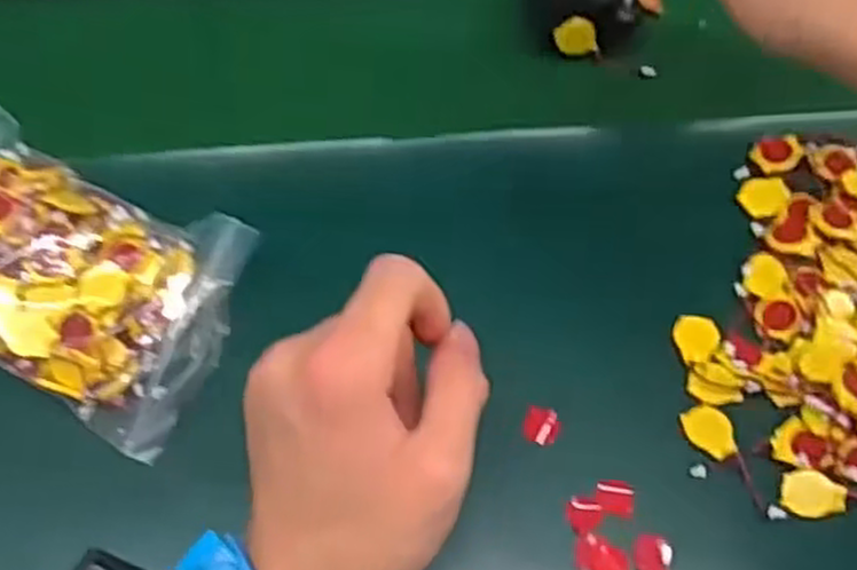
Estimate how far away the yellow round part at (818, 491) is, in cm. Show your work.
Edges: (779, 494), (848, 494)
Real size ≈ 3.0 cm
Size in pixels = 848 − 779 = 69 px
Focal length ≈ 830 px
Distance = focal length × real size / size in pixels = 830 × 3.0 / 69 = 36.1 cm
